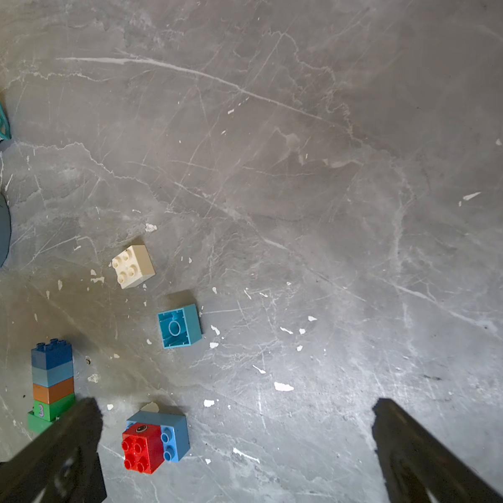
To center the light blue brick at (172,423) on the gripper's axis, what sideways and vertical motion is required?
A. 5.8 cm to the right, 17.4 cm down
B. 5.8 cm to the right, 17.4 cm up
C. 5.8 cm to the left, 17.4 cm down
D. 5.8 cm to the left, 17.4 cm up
C.
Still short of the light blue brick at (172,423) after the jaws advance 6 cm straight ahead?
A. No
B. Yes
B.
